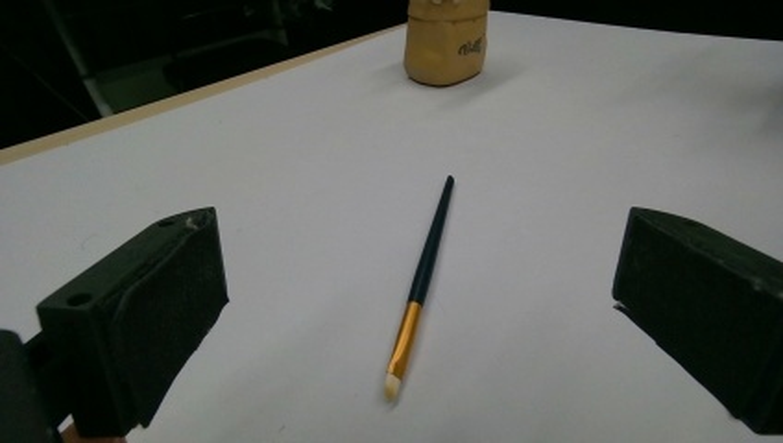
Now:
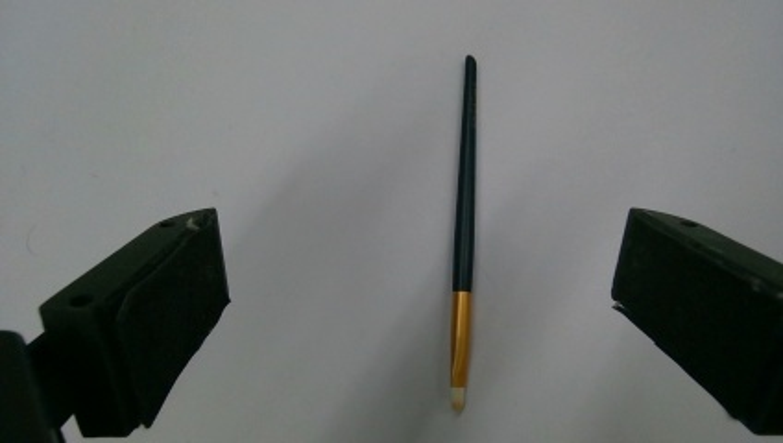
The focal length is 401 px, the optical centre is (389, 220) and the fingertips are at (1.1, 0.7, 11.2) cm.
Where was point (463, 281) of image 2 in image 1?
[417, 295]
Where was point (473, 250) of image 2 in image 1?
[431, 273]
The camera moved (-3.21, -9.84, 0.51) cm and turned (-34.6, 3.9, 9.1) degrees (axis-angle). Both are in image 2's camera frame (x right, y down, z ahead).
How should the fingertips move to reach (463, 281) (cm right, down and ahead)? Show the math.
Same point in image 1: (417, 295)
Lens distortion: small
With the camera's turn undone = (417, 295) rotated by (34.6, -3.9, -9.1) degrees = (382, 39)
Parallax in y = 39 − 281 = -242 px
Pixels from centre = 39 − 220 = -181 px
Depth = (focal length × move down − pixels from centre × move ahead) / parallax = (401 × (-9.84) − (-181) × 0.51) / (-242) = (-3945.84 − (-92.31)) / (-242) = -3853.53 / (-242) = 15.9 cm
Right of the camera = (x − centre x) × depth / focal length = (463 − 389) × 15.9 / 401 = 2.9 cm
Down from the camera = (y − centre y) × depth / focal length = (281 − 220) × 15.9 / 401 = 2.4 cm
From the fingertips = (right, down, depth) − fingertips = (2.9, 2.4, 15.9) − (1.1, 0.7, 11.2) = (1.8, 1.7, 4.7) cm
Between the fingers? no
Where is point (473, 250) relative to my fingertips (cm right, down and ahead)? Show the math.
Same point in image 1: (431, 273)
Lens distortion: small
With the camera's turn undone = (431, 273) rotated by (34.6, -3.9, -9.1) degrees = (394, 10)
Parallax in y = 10 − 250 = -240 px
Pixels from centre = 10 − 220 = -210 px
Depth = (focal length × move down − pixels from centre × move ahead) / parallax = (401 × (-9.84) − (-210) × 0.51) / (-240) = (-3945.84 − (-107.1)) / (-240) = -3838.74 / (-240) = 16.0 cm
Right of the camera = (x − centre x) × depth / focal length = (473 − 389) × 16.0 / 401 = 3.4 cm
Down from the camera = (y − centre y) × depth / focal length = (250 − 220) × 16.0 / 401 = 1.2 cm
From the fingertips = (right, down, depth) − fingertips = (3.4, 1.2, 16.0) − (1.1, 0.7, 11.2) = (2.3, 0.5, 4.8) cm
Between the fingers? no
